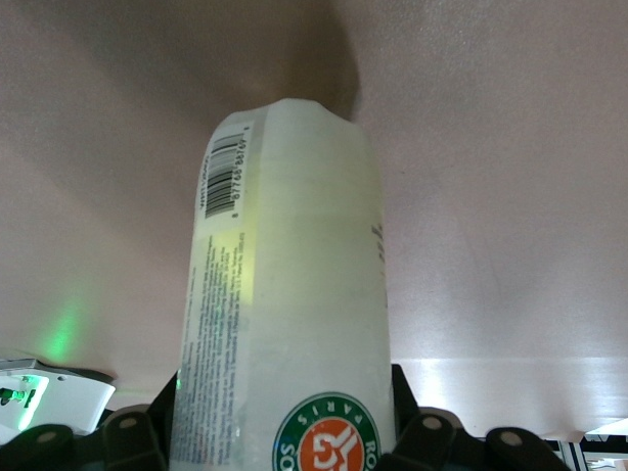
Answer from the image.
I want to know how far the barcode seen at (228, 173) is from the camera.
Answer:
13.1 centimetres
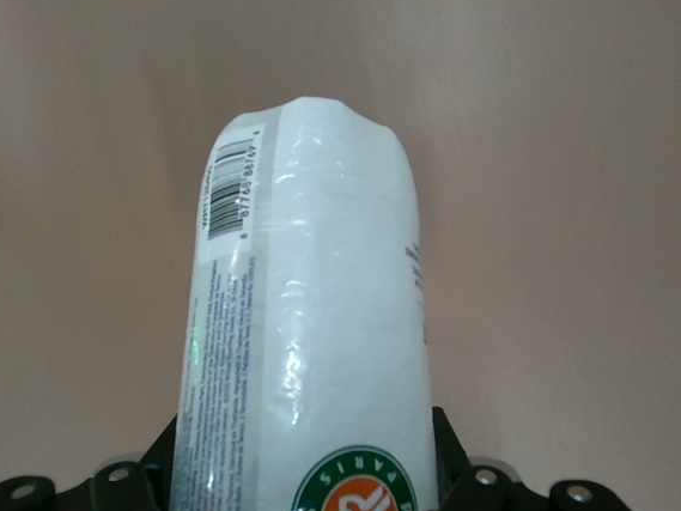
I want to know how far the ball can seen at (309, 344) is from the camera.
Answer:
11.0 centimetres
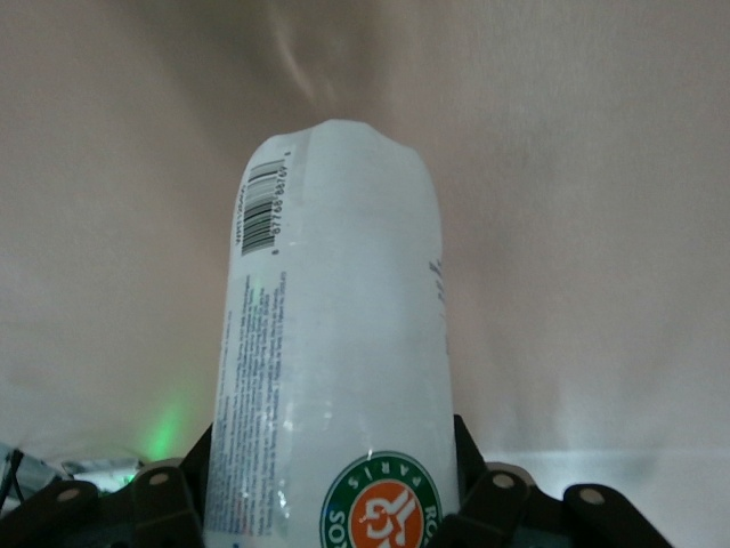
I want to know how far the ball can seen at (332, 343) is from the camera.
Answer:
11.2 centimetres
